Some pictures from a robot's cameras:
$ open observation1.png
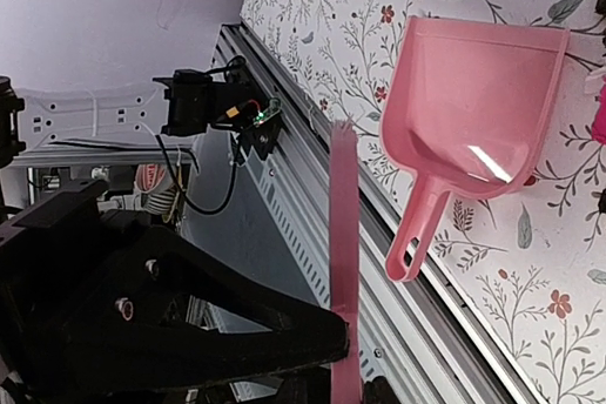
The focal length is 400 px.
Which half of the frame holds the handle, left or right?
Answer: Right.
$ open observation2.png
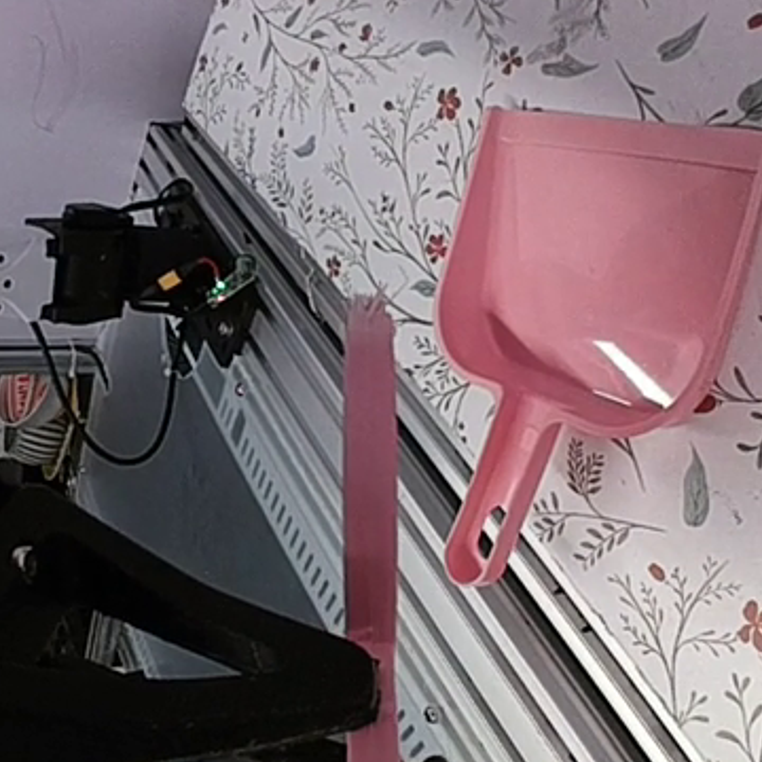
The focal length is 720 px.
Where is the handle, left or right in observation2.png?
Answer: Right.
